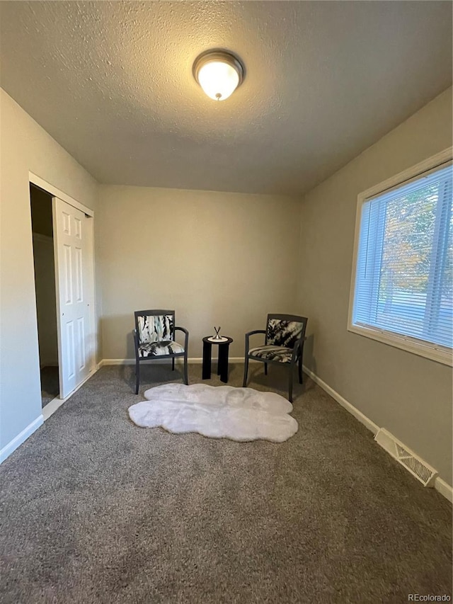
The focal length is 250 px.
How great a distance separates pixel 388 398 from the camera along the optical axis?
2.07m

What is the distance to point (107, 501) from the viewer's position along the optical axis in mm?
1470

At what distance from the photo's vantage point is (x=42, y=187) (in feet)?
7.22

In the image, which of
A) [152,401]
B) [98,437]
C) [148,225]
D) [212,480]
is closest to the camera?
[212,480]

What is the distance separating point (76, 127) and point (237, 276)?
2.53 meters

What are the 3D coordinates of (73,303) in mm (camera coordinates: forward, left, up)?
(2828, 1721, -16)

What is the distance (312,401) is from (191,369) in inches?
67.5

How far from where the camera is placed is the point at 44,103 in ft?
6.12

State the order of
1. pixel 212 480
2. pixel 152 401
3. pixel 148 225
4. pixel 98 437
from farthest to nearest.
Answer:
pixel 148 225 > pixel 152 401 > pixel 98 437 > pixel 212 480

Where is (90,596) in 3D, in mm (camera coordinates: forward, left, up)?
(1035, 557, -1210)

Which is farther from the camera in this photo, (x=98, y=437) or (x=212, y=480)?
(x=98, y=437)

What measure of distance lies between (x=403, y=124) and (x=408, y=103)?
23 centimetres

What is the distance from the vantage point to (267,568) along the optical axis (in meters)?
1.15

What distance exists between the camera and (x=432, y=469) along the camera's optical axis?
1.67 meters

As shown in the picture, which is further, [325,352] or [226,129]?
[325,352]

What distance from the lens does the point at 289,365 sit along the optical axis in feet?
8.95

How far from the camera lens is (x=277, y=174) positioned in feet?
9.96

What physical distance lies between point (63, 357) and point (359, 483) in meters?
2.80

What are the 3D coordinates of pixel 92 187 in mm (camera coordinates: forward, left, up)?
(3281, 1748, 1494)

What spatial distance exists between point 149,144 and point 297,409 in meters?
2.97

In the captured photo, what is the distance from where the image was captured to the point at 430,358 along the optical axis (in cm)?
171

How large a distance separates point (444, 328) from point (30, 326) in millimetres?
3076

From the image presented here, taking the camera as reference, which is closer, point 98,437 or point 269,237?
point 98,437
